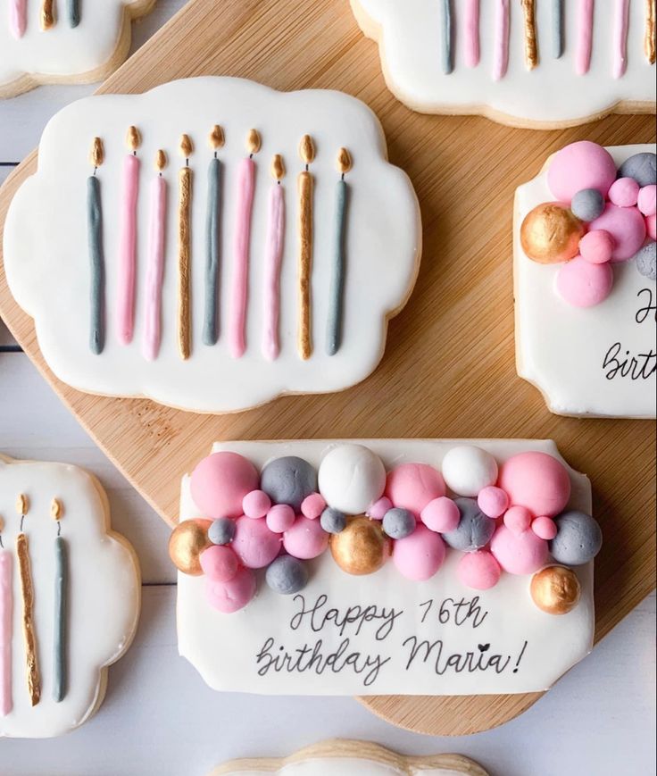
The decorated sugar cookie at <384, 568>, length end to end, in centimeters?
8.7
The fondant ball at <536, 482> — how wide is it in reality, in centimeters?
1.5
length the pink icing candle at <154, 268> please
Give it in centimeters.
4.0
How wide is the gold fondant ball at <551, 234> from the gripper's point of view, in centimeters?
1.4
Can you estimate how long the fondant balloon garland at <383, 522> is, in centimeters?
8.6
